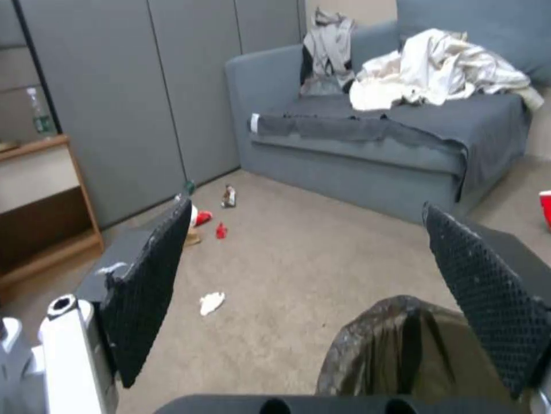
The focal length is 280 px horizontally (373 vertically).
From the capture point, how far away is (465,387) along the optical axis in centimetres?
36.3

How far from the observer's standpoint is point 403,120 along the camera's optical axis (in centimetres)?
98.8

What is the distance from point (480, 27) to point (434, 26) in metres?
0.18

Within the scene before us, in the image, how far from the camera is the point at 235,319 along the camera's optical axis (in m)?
0.84

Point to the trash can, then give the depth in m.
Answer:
(396, 351), 0.377 m

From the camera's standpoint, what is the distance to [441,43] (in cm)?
113.5

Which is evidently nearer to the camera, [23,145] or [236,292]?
[236,292]

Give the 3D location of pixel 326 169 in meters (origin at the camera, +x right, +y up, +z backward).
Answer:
(0.245, 0.147, -1.321)

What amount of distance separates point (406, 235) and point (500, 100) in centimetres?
50.7

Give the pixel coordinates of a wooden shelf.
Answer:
[40,207]

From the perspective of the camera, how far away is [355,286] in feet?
2.80

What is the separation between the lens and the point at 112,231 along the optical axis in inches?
62.50

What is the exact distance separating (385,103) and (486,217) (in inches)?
19.20

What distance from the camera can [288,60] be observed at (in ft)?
6.00

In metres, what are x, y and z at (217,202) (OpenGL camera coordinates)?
(-0.324, 0.038, -1.588)

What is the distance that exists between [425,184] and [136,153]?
1.50m

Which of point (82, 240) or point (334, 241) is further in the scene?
point (82, 240)

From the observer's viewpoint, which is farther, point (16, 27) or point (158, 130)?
point (158, 130)

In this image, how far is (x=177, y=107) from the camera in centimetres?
169.7
